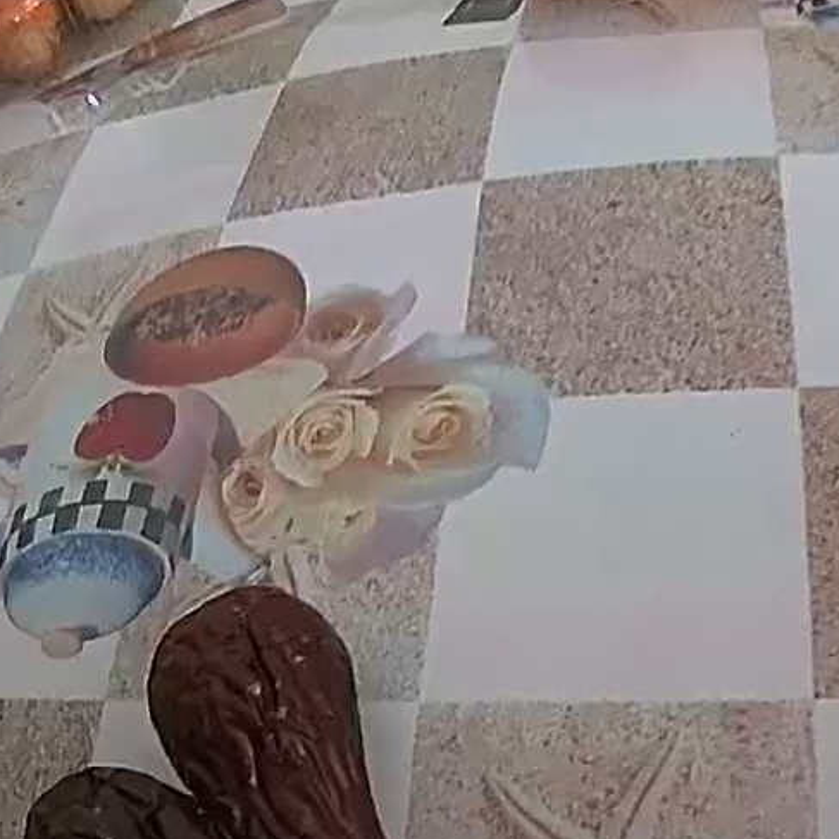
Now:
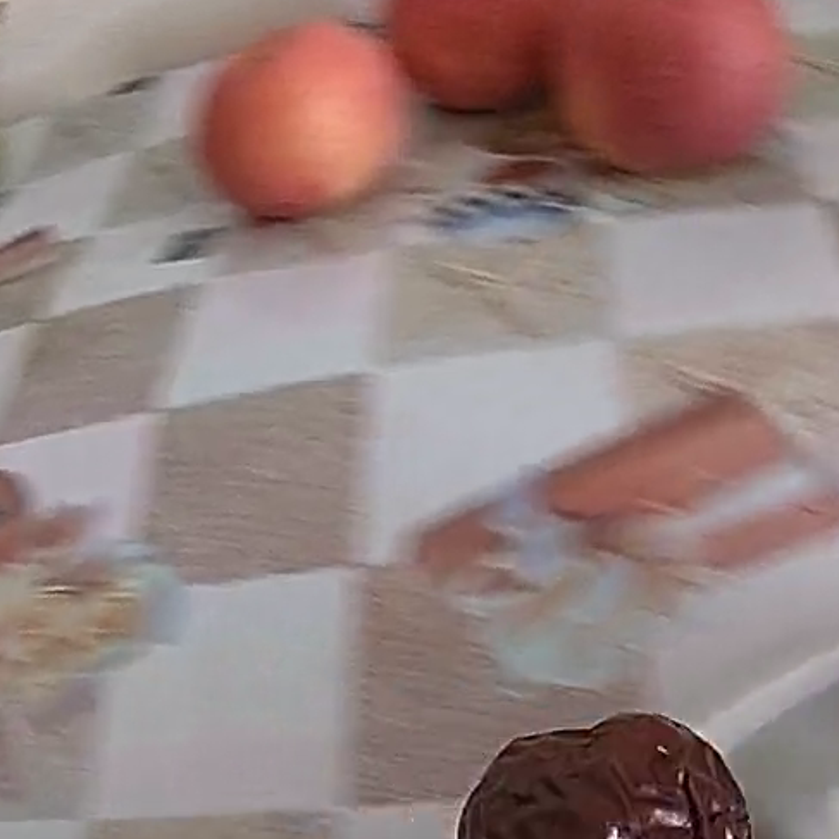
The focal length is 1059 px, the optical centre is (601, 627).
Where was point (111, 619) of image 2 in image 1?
[438, 434]
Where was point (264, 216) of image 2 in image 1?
out of view
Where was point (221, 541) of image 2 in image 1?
[594, 342]
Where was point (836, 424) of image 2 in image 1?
out of view
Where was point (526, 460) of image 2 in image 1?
out of view
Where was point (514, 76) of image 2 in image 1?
out of view
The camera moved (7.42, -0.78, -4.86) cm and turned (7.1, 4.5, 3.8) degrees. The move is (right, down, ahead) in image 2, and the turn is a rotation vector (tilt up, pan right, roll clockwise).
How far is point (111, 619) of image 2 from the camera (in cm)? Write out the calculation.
In image 1: (438, 434)
Lens distortion: too large to triangulate
Estimated depth ≈ 24.3 cm
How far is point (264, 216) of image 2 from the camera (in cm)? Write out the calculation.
In image 1: out of view, so can't triangulate
Estimated depth ≈ 32.0 cm
